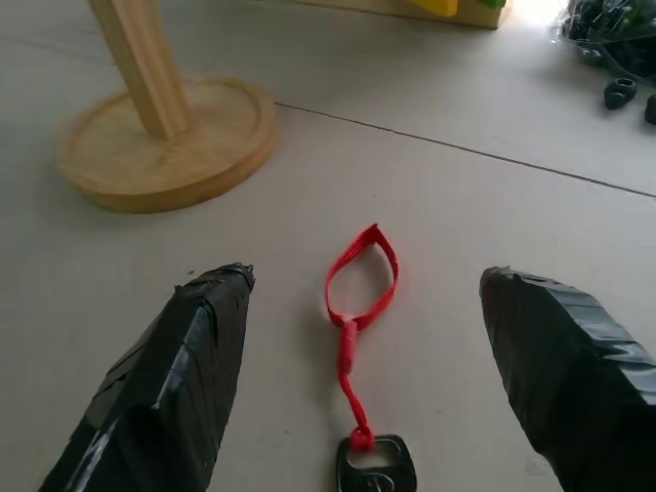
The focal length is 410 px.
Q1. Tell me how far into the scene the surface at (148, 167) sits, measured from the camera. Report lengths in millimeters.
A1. Estimated at 226 mm.

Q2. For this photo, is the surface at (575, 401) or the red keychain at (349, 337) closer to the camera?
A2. The surface at (575, 401).

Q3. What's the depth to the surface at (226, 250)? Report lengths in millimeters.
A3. It's roughly 197 mm from the lens.

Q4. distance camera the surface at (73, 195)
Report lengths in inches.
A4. It's roughly 9.1 in from the lens.

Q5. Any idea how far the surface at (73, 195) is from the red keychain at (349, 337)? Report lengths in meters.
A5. That's roughly 0.185 m.

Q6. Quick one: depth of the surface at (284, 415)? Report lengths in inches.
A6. 5.5 in.

